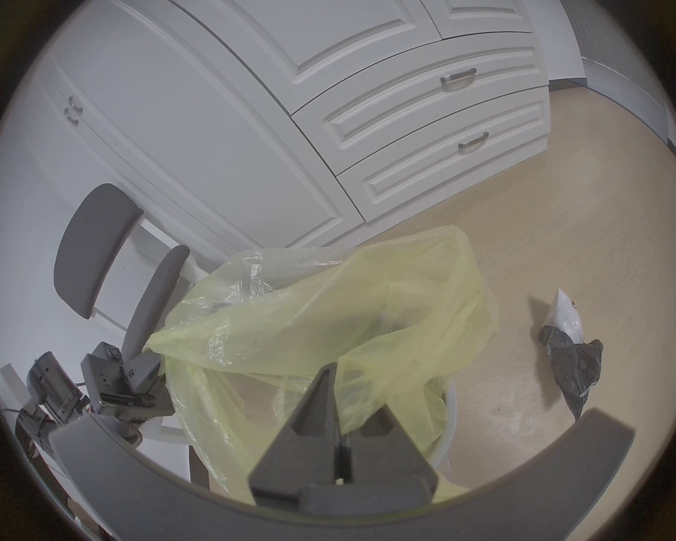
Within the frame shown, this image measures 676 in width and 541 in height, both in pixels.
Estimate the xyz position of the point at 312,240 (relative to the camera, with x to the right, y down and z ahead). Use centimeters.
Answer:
(-8.4, -10.2, 59.7)

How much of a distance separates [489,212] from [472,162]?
160mm

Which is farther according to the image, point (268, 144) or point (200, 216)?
point (200, 216)

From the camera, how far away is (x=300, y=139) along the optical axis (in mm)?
359

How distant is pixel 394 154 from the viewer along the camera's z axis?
40.7 cm

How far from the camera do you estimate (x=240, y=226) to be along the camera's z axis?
0.513 metres

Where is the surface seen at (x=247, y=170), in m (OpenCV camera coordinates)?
(-0.226, -0.252, 0.392)

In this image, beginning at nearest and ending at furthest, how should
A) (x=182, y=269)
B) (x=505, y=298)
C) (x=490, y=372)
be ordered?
1. (x=182, y=269)
2. (x=490, y=372)
3. (x=505, y=298)

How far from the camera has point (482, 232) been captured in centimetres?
41.4

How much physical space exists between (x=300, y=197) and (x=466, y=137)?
0.493m

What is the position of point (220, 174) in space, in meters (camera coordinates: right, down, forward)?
(-0.302, -0.246, 0.383)

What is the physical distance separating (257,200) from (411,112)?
1.480 feet

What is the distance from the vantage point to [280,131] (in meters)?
0.337

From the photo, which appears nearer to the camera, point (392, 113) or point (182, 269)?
point (182, 269)

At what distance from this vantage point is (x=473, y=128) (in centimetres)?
34.4

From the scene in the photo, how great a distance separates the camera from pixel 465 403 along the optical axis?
10.33 inches

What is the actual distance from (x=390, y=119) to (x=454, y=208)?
1.090 ft

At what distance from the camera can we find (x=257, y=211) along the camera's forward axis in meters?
0.486

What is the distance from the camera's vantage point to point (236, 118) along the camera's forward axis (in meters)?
0.293

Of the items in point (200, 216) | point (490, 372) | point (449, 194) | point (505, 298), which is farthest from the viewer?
point (449, 194)

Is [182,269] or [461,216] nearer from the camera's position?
[182,269]

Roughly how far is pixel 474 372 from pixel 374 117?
58.4 cm

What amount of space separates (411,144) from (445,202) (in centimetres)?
24.1
